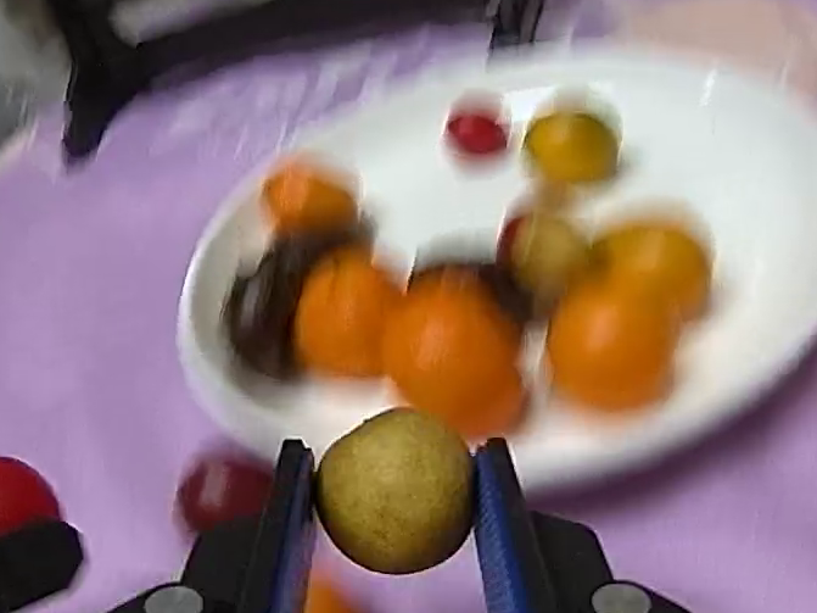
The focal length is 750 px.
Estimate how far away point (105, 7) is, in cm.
53.2
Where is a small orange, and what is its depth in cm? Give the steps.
Location: (345, 310)
Endpoints: (330, 375), (362, 248)
Size in pixels = sqrt((362 - 330)^2 + (375 - 248)^2) = 131 px
True size ≈ 4.4 cm
Depth = focal length * true size / size in pixels = 750 * 4.4 / 131 = 25.2 cm
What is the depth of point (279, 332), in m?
0.241
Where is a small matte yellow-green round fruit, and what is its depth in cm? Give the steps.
Location: (392, 486)
Endpoints: (392, 410), (396, 574)
Size in pixels = sqrt((396 - 392)^2 + (574 - 410)^2) = 164 px
True size ≈ 2.6 cm
Depth = focal length * true size / size in pixels = 750 * 2.6 / 164 = 11.9 cm
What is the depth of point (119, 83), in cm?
57.0
